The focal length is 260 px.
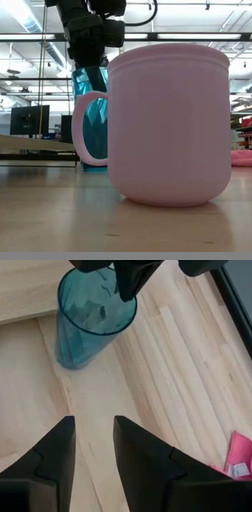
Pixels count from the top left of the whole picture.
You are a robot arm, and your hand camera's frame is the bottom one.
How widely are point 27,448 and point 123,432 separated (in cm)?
31.3

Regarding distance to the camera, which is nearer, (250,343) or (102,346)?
(102,346)

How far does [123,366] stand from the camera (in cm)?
45.3

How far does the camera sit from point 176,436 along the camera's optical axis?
46.2cm

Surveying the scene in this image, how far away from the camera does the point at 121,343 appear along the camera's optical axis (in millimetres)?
461

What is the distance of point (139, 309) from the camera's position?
1.616 feet

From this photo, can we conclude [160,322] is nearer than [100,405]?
No

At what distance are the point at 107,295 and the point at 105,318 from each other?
0.031m

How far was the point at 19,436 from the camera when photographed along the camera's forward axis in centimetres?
35.9

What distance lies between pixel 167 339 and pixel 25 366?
0.869ft

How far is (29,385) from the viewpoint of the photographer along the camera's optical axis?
14.99 inches

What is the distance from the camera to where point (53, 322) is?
0.419 m

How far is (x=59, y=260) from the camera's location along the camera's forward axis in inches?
15.84

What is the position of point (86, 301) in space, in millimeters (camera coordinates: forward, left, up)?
(326, 51, 109)

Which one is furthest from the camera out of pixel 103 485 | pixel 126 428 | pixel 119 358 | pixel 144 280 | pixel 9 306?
pixel 119 358

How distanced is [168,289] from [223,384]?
0.210 meters

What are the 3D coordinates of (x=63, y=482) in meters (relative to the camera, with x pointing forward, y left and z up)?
(0.066, 0.016, -0.025)

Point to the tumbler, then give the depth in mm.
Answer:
[91, 320], 344 mm
